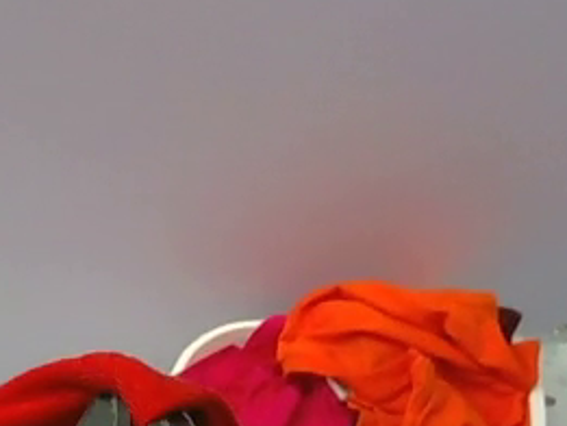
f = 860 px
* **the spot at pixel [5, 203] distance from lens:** 842 millimetres
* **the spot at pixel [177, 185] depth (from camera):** 844 millimetres
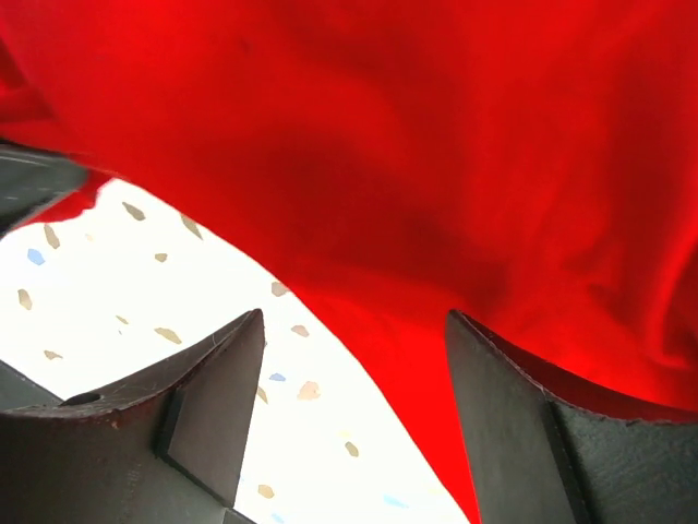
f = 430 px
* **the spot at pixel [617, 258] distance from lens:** 139 millimetres
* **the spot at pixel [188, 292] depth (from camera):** 220 millimetres
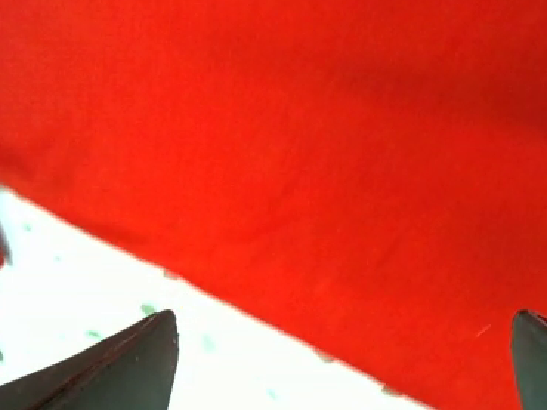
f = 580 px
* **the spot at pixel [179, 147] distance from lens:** 273 millimetres
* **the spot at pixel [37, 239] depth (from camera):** 354 millimetres
